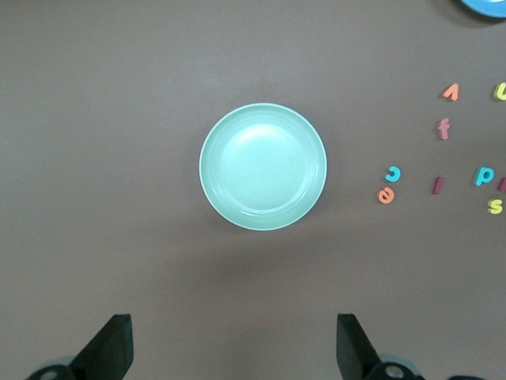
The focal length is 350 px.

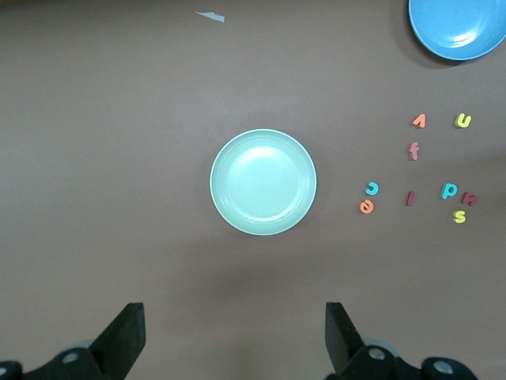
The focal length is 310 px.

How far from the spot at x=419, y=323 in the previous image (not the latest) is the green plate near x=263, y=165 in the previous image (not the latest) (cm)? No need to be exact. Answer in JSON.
{"result_cm": 40}
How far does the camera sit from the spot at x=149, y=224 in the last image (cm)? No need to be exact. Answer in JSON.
{"result_cm": 60}
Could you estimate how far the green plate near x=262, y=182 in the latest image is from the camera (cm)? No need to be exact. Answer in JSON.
{"result_cm": 59}
